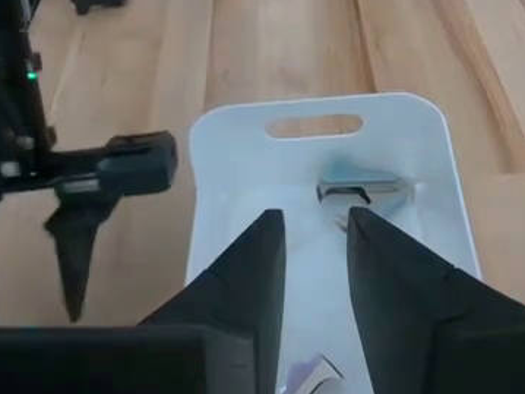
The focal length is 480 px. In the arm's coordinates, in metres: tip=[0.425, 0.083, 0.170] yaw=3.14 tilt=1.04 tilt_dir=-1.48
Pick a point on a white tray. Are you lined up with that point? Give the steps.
White tray: at (258, 170)
Spot straight below the gripper: (343, 392)
Offset right in the picture: about -0.041 m
Offset up in the picture: about 0.123 m
Picture right, in the arm's axes = (cos(yaw), sin(yaw)) = (cos(3.14), sin(3.14)) = (-1.000, 0.002)
Picture up, in the arm's axes = (-sin(yaw), cos(yaw)) = (-0.002, -1.000)
Move = offset right * picture right + offset up * picture up = -0.041 * (-1.000, 0.002) + 0.123 * (-0.002, -1.000) = (0.041, -0.123) m
Target = tip + move = (0.425, 0.083) + (0.041, -0.123) = (0.466, -0.040) m
Distance to move = sqrt(0.041^2 + (-0.123)^2) = 0.130 m
Lined up (within 0.02 m)? 0.130 >= 0.02, so no
